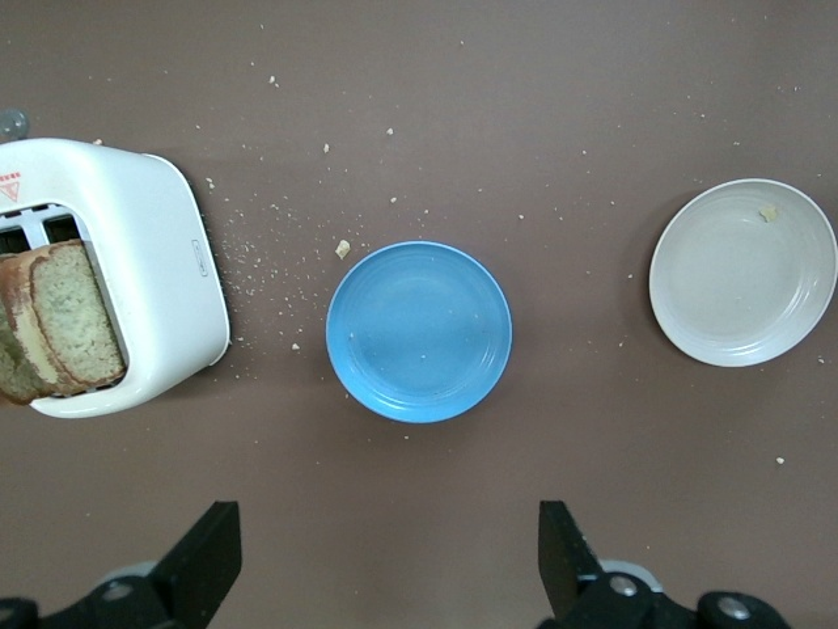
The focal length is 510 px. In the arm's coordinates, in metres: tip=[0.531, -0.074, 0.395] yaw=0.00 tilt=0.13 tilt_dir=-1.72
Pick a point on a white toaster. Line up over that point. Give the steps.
White toaster: at (126, 202)
Going straight down, the gripper lands at: (420, 299)
Gap right in the image ~ -0.232 m
Gap up in the image ~ 0.107 m
Image right, in the arm's axes = (cos(yaw), sin(yaw)) = (cos(0.00), sin(0.00)) = (1.000, 0.000)
Image up, in the arm's axes = (-sin(yaw), cos(yaw)) = (0.000, 1.000)
Move = gap right * image right + gap up * image up = -0.232 * (1.000, 0.000) + 0.107 * (0.000, 1.000) = (-0.232, 0.107) m
New position = tip + move = (0.531, -0.074) + (-0.232, 0.107) = (0.299, 0.033) m
Length of the move = sqrt((-0.232)**2 + 0.107**2) = 0.255 m
Lined up before moving (within 0.02 m)? 0.255 >= 0.02, so no
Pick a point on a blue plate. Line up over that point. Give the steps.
Blue plate: at (417, 321)
Going straight down, the gripper lands at: (420, 299)
Gap right in the image ~ -0.004 m
Gap up in the image ~ -0.024 m
Image right, in the arm's axes = (cos(yaw), sin(yaw)) = (cos(0.00), sin(0.00)) = (1.000, 0.000)
Image up, in the arm's axes = (-sin(yaw), cos(yaw)) = (0.000, 1.000)
Move = gap right * image right + gap up * image up = -0.004 * (1.000, 0.000) + (-0.024) * (0.000, 1.000) = (-0.004, -0.024) m
New position = tip + move = (0.531, -0.074) + (-0.004, -0.024) = (0.527, -0.098) m
Length of the move = sqrt((-0.004)**2 + (-0.024)**2) = 0.024 m
Lined up before moving (within 0.02 m)? 0.024 >= 0.02, so no
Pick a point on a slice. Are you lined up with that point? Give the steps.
Slice: at (50, 294)
Going straight down, the gripper lands at: (420, 299)
Gap right in the image ~ -0.267 m
Gap up in the image ~ 0.042 m
Image right, in the arm's axes = (cos(yaw), sin(yaw)) = (cos(0.00), sin(0.00)) = (1.000, 0.000)
Image up, in the arm's axes = (-sin(yaw), cos(yaw)) = (0.000, 1.000)
Move = gap right * image right + gap up * image up = -0.267 * (1.000, 0.000) + 0.042 * (0.000, 1.000) = (-0.267, 0.042) m
New position = tip + move = (0.531, -0.074) + (-0.267, 0.042) = (0.264, -0.032) m
Length of the move = sqrt((-0.267)**2 + 0.042**2) = 0.270 m
Lined up (within 0.02 m)? 0.270 >= 0.02, so no
